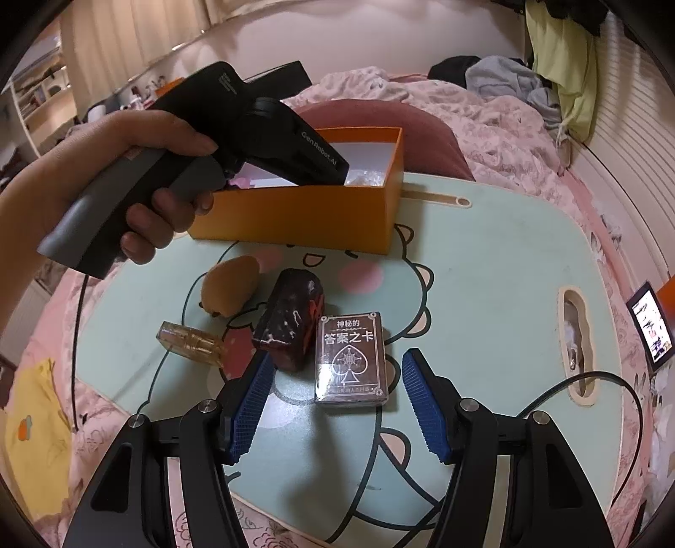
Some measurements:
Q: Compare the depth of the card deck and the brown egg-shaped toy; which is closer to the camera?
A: The card deck.
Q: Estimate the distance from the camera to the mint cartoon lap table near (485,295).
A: 17.3 centimeters.
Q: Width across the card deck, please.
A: 3.9 centimeters.
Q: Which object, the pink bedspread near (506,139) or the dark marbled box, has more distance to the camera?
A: The pink bedspread.
